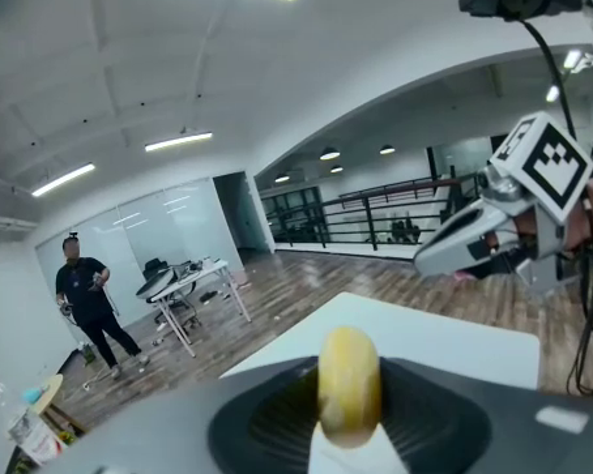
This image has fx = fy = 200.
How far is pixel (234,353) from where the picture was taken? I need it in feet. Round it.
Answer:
5
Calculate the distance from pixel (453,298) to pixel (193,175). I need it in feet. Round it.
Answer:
17
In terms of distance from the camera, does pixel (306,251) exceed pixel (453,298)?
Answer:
Yep.
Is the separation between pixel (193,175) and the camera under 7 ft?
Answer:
Nope.
